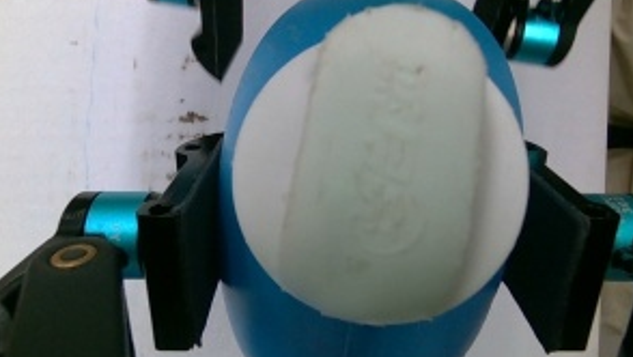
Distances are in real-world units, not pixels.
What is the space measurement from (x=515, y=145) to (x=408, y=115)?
2.0 cm

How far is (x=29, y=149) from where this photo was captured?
27.6 centimetres

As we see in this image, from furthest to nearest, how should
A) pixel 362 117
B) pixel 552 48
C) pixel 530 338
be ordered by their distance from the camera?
pixel 530 338 > pixel 552 48 > pixel 362 117

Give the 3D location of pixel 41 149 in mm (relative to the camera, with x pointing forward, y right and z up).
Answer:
(276, -164, 17)

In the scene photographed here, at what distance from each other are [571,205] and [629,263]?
14 millimetres

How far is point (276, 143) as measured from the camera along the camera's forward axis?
69mm

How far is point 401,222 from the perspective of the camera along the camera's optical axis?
66 millimetres

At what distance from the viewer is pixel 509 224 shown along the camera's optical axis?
0.235ft

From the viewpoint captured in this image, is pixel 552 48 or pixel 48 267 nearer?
pixel 48 267

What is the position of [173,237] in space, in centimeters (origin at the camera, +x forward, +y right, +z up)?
(7.6, -2.3, -1.0)

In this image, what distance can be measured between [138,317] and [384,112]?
256 mm

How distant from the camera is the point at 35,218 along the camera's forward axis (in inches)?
10.89

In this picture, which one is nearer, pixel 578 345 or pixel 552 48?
pixel 578 345

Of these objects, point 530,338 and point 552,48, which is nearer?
point 552,48

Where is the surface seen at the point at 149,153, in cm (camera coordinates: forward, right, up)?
(27.4, -9.8, 1.5)

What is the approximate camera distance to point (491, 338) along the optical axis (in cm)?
26.9

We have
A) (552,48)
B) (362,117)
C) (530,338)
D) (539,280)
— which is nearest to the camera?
(362,117)

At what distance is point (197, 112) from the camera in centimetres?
27.3

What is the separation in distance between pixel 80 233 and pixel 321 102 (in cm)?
4.8

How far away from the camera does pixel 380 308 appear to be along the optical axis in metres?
0.07

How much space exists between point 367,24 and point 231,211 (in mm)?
43

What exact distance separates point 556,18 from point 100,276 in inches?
4.80

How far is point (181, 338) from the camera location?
3.26 inches
